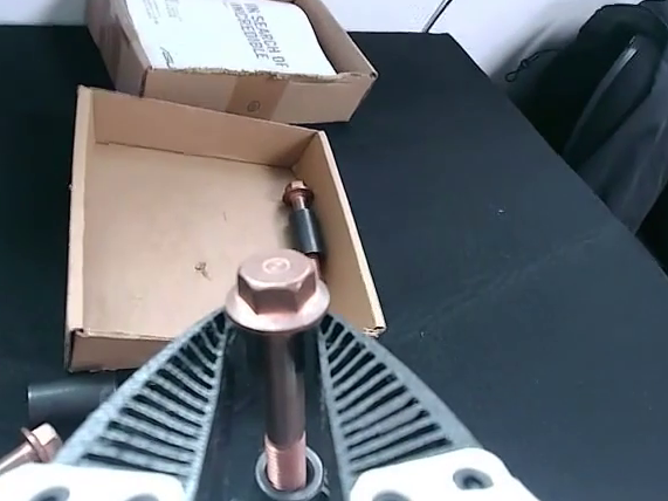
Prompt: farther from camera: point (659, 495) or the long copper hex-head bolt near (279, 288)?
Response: My answer is point (659, 495).

